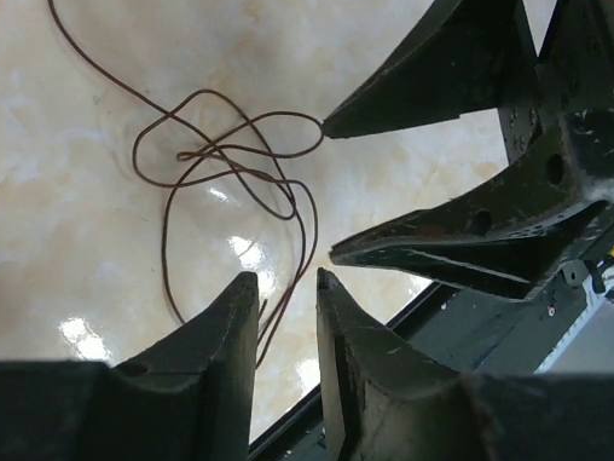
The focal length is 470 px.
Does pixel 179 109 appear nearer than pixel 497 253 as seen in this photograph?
No

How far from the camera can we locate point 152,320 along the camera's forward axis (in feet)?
0.744

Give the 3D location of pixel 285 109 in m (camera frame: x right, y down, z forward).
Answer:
(-0.012, -0.066, 0.258)

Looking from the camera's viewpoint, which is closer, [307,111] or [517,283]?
[517,283]

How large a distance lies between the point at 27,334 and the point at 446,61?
0.685 ft

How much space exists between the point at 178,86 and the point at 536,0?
310 millimetres

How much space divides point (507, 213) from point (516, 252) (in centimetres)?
4.2

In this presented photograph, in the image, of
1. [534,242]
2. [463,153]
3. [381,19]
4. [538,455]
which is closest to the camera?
[538,455]

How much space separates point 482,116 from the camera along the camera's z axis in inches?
13.89

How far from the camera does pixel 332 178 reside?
0.281 meters

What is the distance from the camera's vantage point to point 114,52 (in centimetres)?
20.6

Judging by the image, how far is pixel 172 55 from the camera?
221 mm

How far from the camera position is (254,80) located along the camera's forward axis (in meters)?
0.246

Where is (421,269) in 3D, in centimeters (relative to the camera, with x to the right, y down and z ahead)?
(4.7, 1.6, 19.8)

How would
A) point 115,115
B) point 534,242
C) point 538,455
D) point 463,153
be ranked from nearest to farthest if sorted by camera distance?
point 538,455, point 534,242, point 115,115, point 463,153

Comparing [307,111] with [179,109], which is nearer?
[179,109]

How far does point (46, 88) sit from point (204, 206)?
0.088 meters

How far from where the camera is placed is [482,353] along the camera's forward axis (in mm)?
365

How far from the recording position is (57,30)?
0.193 m

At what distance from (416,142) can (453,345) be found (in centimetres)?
14.9

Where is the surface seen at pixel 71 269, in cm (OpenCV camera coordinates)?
(-10.4, 1.7, 20.4)

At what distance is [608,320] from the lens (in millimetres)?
476

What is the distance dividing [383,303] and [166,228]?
15.4 cm
